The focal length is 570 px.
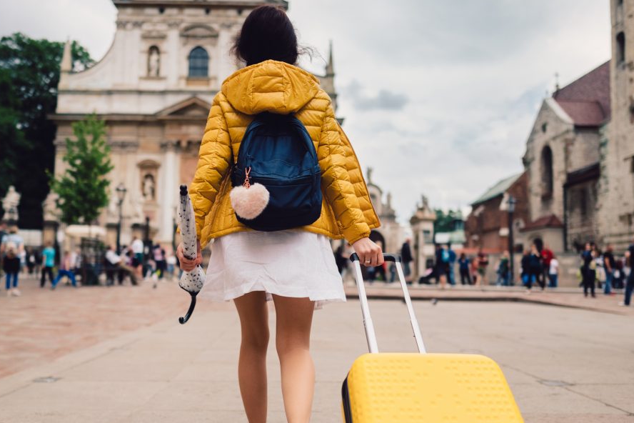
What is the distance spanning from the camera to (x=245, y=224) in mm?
2041

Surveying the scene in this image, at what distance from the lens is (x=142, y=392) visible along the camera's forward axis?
3.75 meters

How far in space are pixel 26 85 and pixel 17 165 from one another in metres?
6.93

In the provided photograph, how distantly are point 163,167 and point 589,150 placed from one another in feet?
89.2

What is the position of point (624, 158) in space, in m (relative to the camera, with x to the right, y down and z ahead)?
(16.66, -2.86, 31.99)

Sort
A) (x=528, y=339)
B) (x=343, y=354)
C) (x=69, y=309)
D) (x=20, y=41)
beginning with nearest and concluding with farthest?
(x=343, y=354), (x=528, y=339), (x=69, y=309), (x=20, y=41)

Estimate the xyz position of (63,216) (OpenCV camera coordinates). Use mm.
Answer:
(-13308, 245, 29499)

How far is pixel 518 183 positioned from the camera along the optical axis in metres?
45.3

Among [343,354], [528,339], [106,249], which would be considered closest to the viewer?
[343,354]

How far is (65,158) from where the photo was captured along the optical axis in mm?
29656

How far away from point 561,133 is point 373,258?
40789 mm

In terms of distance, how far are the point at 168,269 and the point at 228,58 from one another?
1017 inches

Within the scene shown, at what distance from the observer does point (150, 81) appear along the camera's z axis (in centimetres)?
3580

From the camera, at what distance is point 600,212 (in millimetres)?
33590

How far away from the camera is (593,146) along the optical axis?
38.0m

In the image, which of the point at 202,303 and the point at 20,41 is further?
the point at 20,41

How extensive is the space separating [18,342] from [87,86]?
3320 centimetres

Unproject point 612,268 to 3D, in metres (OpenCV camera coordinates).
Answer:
(10.34, 2.00, 20.45)

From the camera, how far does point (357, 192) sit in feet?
7.49

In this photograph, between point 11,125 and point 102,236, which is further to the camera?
point 11,125

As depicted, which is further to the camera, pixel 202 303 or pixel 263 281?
pixel 202 303

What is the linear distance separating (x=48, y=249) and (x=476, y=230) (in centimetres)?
4670

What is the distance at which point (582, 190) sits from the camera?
122 feet
